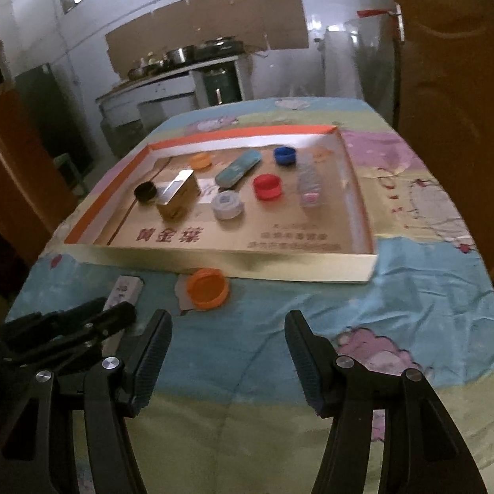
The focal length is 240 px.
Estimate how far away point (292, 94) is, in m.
1.096
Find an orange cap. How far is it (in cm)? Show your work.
Pixel: (207, 286)
Opposite edges: (190, 297), (226, 279)
Size in the image = √((226 - 190)² + (297 - 279)²) = 40 px
Physical size ≈ 3.0 cm
Distance from the camera = focal length × physical size / size in the image = 240 × 3.0 / 40 = 18.0 cm
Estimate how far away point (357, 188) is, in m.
0.192
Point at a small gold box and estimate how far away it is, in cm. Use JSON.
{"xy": [180, 193], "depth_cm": 26.2}
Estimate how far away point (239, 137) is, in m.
0.325
